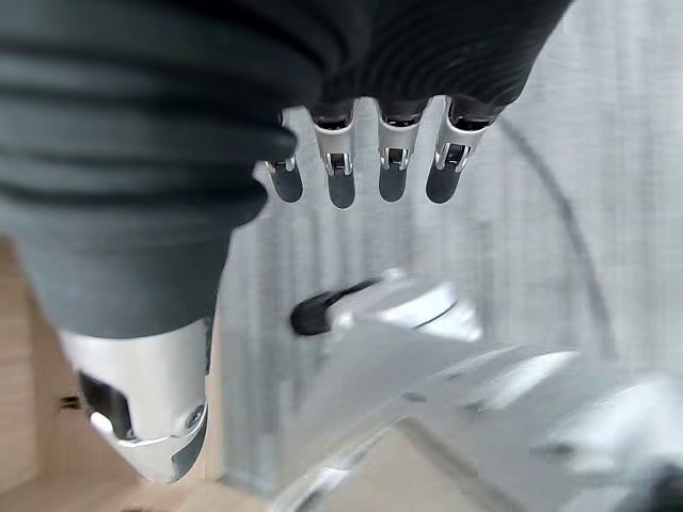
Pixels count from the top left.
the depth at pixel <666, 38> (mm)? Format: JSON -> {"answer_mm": 543}
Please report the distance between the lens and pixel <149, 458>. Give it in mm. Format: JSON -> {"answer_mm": 78}
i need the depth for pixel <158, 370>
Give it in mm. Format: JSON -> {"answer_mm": 64}
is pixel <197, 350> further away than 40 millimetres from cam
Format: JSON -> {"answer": true}
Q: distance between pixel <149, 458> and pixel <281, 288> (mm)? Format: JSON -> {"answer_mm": 563}
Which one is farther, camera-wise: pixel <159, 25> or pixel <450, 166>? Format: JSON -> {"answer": "pixel <450, 166>"}
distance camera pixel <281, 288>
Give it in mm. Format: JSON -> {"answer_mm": 640}
